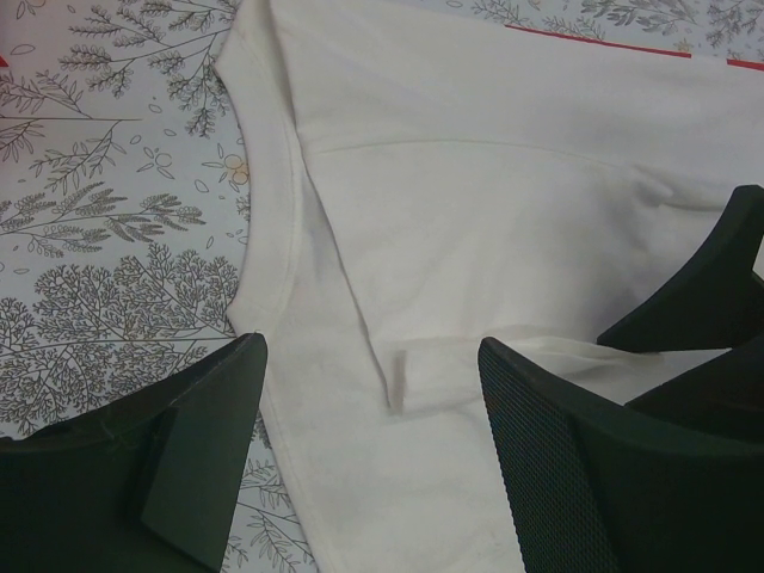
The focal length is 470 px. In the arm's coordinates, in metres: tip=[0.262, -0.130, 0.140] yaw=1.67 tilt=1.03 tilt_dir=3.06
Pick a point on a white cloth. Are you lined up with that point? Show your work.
White cloth: pixel (516, 196)
Spot straight below the gripper: (308, 347)
Error right in the image ≈ 0.133 m
Error up in the image ≈ 0.099 m
Image right, in the arm's axes = (cos(yaw), sin(yaw)) = (cos(1.67), sin(1.67)) = (-0.099, 0.995)
Image up, in the arm's axes = (-sin(yaw), cos(yaw)) = (-0.995, -0.099)
Move = error right × image right + error up × image up = 0.133 × (-0.099, 0.995) + 0.099 × (-0.995, -0.099) = (-0.112, 0.123) m
Goal = tip + move = (0.262, -0.130) + (-0.112, 0.123) = (0.150, -0.007) m
Length of the move = √((-0.112)² + 0.123²) = 0.166 m
Lined up (within 0.02 m)? 0.166 ≥ 0.02, so no
